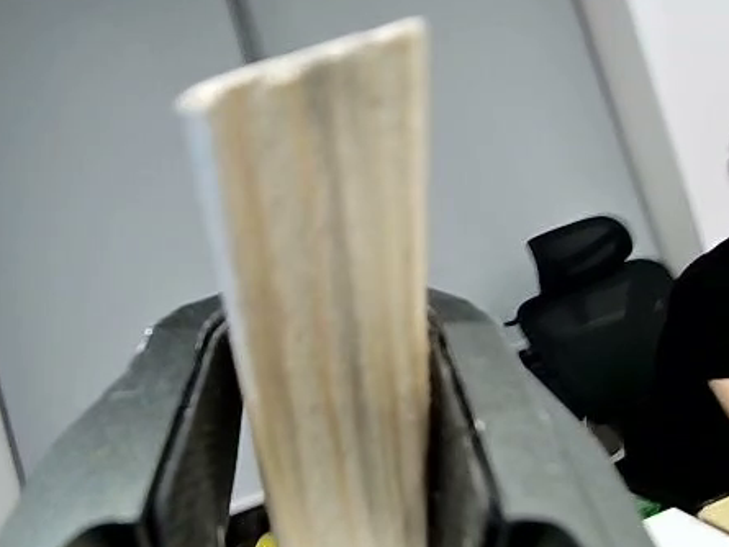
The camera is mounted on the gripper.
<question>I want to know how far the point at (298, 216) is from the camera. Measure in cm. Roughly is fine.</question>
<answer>6 cm</answer>
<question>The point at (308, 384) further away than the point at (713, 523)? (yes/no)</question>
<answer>no</answer>
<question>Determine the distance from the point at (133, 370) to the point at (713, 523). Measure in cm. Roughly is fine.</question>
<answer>78 cm</answer>
